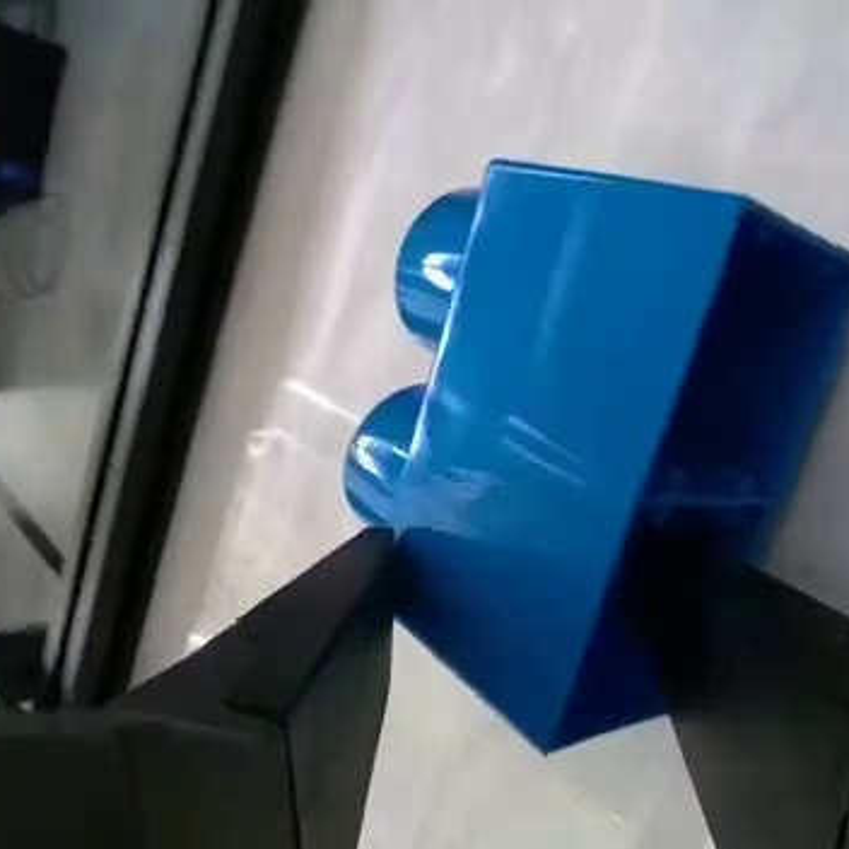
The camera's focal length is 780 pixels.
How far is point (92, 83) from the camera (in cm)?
210.4
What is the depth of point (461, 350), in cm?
9.3
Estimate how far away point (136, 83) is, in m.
1.94
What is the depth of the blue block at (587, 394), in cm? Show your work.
Physical size ≈ 5.9 cm
Endpoints: (477, 688), (666, 185)
Size in the image = sqrt((666 - 477)^2 + (688 - 185)^2) = 537 px
Depth = focal length * physical size / size in the image = 780 * 5.9 / 537 = 8.6 cm
